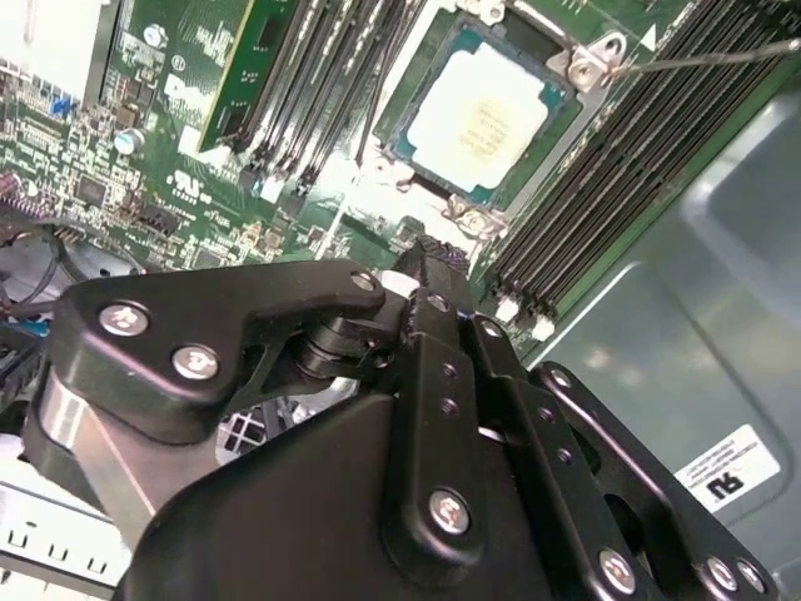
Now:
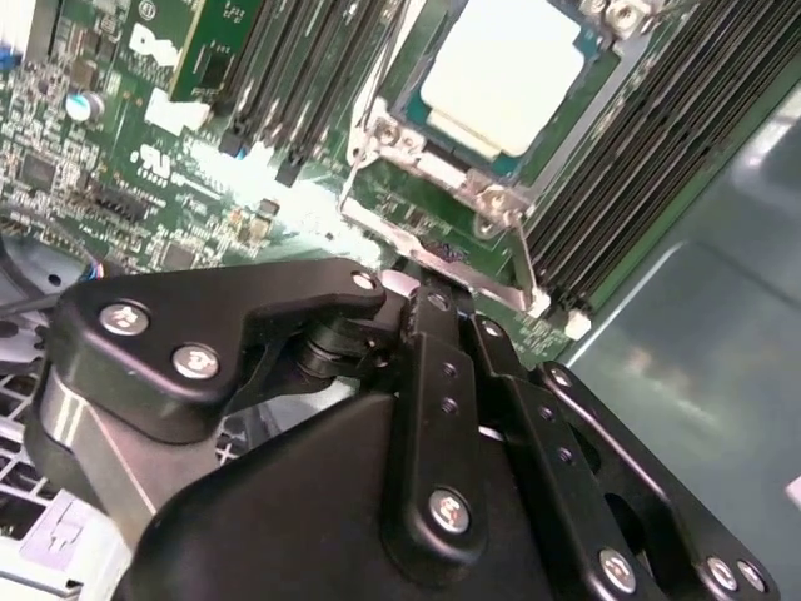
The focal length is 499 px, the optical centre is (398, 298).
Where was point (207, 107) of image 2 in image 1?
[228, 149]
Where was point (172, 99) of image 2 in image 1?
[201, 148]
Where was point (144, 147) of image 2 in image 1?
[177, 172]
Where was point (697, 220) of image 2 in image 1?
[651, 244]
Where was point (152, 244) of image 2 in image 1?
[185, 250]
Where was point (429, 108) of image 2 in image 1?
[415, 147]
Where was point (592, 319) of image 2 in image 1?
[556, 324]
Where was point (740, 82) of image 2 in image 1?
[689, 127]
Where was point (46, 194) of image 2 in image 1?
[98, 208]
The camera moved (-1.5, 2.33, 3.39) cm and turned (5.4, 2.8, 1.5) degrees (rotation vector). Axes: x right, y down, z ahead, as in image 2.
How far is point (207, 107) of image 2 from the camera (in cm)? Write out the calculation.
Same point in image 1: (228, 149)
Lens distortion: small
Without the rotation = (228, 149) rotated by (-5.4, -2.8, -1.5) degrees = (201, 202)
Shift in y = 202 - 107 = 95 px
Pixels from centre = 202 - 298 = -96 px
Depth = (focal length * move down - pixels from centre * move ahead) / shift = (499 * 2.33 - (-96) * 3.39) / 95 = (1162.67 - (-325.44)) / 95 = 1488.11 / 95 = 15.7 cm
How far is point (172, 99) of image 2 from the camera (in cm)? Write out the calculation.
Same point in image 1: (201, 148)
Lens distortion: small
Without the rotation = (201, 148) rotated by (-5.4, -2.8, -1.5) degrees = (174, 201)
Shift in y = 201 - 99 = 102 px
Pixels from centre = 201 - 298 = -97 px
Depth = (focal length * move down - pixels from centre * move ahead) / shift = (499 * 2.33 - (-97) * 3.39) / 102 = (1162.67 - (-328.83)) / 102 = 1491.5 / 102 = 14.6 cm
